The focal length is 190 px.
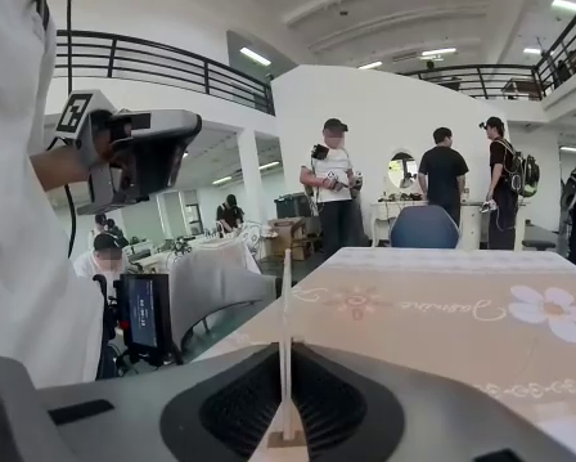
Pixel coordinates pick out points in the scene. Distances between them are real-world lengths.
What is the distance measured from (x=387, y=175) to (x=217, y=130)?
3.195 m

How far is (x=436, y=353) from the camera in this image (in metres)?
0.160

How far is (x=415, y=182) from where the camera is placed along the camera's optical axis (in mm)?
2618

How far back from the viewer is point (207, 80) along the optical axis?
2.752m

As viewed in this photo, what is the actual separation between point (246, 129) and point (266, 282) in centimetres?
326.1

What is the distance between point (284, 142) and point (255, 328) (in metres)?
4.119

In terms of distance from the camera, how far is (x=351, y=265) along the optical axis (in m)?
0.493

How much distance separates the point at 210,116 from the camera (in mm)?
2706

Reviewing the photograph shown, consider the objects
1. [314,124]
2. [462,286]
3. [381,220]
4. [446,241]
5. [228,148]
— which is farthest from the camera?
[228,148]

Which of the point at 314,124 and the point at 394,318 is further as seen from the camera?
the point at 314,124

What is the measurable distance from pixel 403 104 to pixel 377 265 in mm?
3269

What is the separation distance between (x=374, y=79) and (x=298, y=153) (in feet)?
6.189

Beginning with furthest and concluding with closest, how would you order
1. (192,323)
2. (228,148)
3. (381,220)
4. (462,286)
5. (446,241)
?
(228,148) > (381,220) > (446,241) > (192,323) > (462,286)

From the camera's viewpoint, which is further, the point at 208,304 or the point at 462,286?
the point at 208,304

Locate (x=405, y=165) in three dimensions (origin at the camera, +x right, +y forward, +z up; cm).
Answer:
(177.8, 267.3, 103.3)

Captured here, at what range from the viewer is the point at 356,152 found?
3087mm

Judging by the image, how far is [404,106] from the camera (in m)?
2.499

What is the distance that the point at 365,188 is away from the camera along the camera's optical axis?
3.088 m

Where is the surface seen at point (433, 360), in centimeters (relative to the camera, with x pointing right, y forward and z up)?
(15.8, 15.1, -13.5)

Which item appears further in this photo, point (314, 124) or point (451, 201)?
point (314, 124)

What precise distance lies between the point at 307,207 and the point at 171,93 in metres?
2.688

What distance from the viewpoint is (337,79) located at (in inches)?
117.75

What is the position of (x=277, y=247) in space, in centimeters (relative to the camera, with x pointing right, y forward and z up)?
(-17.0, 301.8, -25.8)
